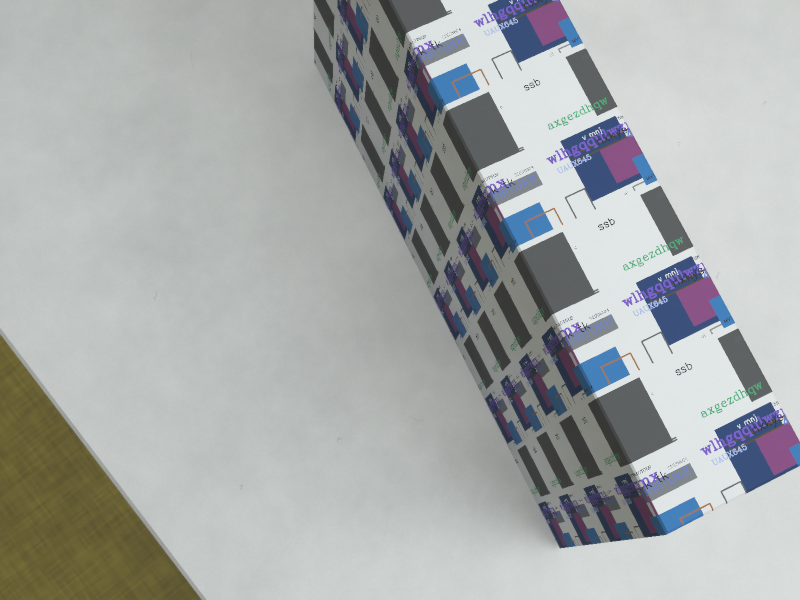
**Question:** How much distance separates the camera from the surface at <385, 137>? (in m)
**Answer:** 0.612 meters

**Question:** what depth is the surface at <137, 77> at
(in m)
**Answer:** 0.698 meters

**Question:** Need to know how much deeper the surface at <495, 432> is than the surface at <581, 314>. (in m)
**Answer:** 0.201 meters

**Question:** depth from camera for the surface at <570, 333>
(in m)
**Answer:** 0.467 meters

**Question:** Please verify whether the lens is less than 0.9 meters from the surface at <413, 184>. Reply YES or NO.
**Answer:** YES

**Question:** Give me the range from the camera to the surface at <390, 575>. (in m)
**Answer:** 0.653 meters

**Question:** Quick check: how far is the surface at <495, 432> from the surface at <413, 184>? (in m)
**Answer:** 0.145 meters

